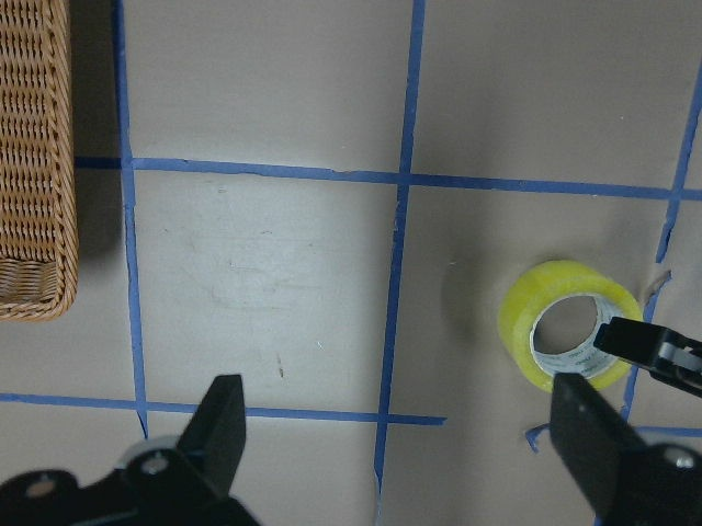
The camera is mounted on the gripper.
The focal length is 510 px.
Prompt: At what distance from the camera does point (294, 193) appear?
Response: 0.451m

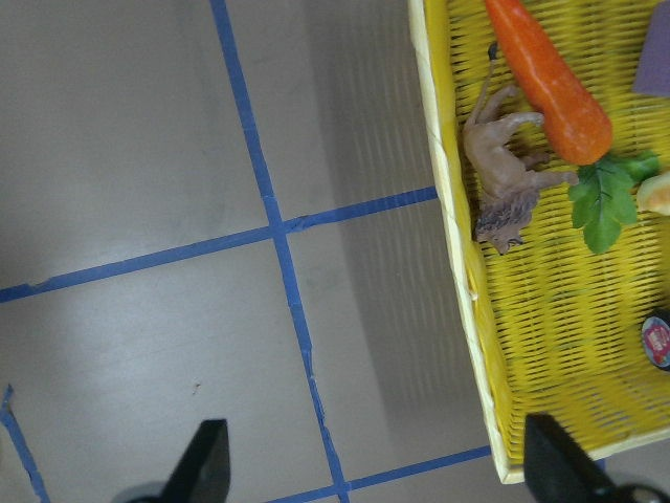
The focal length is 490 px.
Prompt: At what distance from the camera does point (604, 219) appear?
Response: 0.346m

